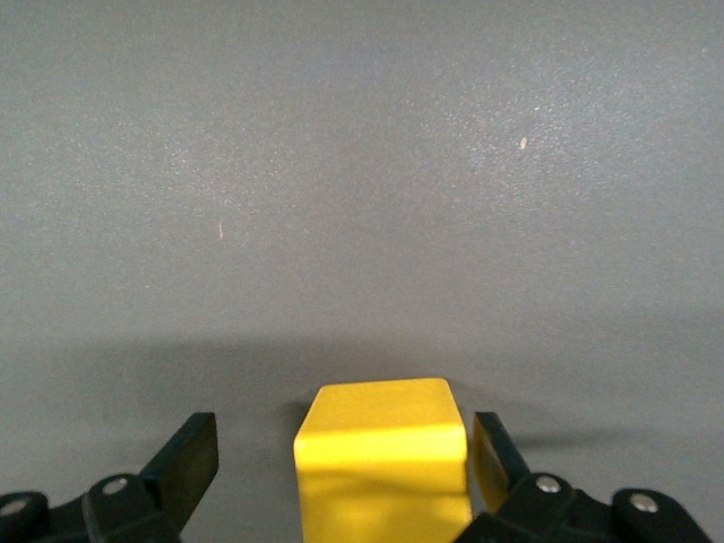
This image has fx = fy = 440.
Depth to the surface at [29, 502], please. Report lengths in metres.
0.098
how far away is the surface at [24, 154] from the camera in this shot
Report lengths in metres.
0.178
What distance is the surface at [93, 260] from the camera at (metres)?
0.178
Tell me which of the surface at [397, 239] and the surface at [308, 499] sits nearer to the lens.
surface at [308, 499]
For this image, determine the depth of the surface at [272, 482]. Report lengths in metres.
0.177
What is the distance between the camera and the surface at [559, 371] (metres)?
0.171
